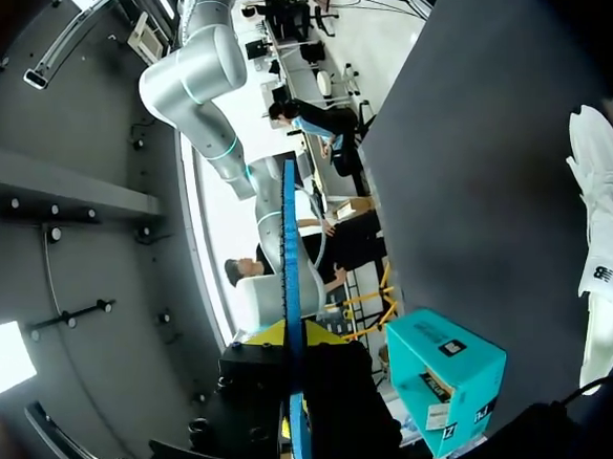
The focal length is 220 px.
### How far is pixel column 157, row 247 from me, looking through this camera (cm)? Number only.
278.7

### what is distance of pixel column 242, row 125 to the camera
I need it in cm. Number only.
322.0

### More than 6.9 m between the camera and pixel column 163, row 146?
no

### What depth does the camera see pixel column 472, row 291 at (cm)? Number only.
39.3

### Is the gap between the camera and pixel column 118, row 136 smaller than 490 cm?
yes

